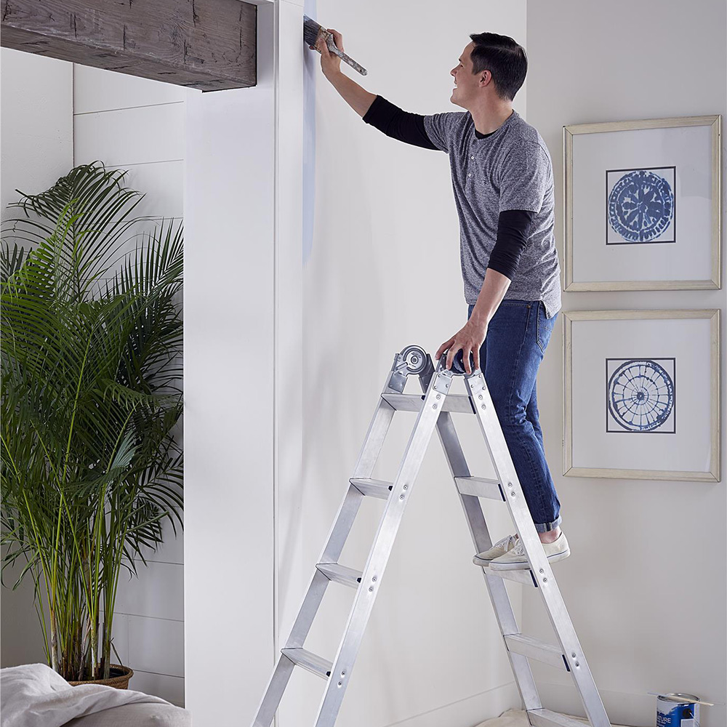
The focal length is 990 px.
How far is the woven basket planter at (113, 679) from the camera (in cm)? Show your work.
Endpoints: (68, 682), (128, 686)
Actual size ~ 19.3 cm
Apparent size = sqrt((128 - 68)**2 + (686 - 682)**2) = 60 px
Distance = focal length * actual size / apparent size = 990 * 19.3 / 60 = 318.4 cm
